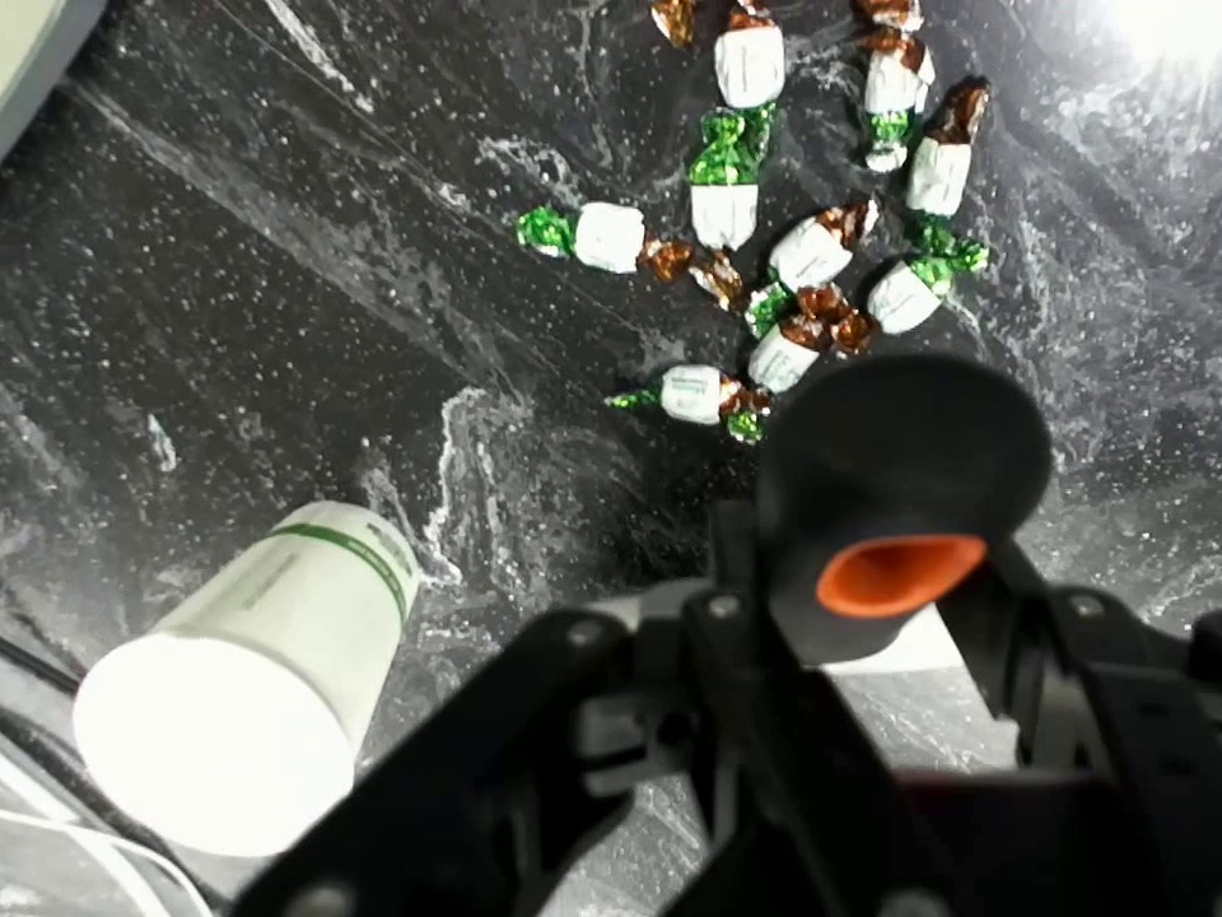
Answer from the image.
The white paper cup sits 280 mm from the camera.
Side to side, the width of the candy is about 22 mm.
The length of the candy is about 43 mm.
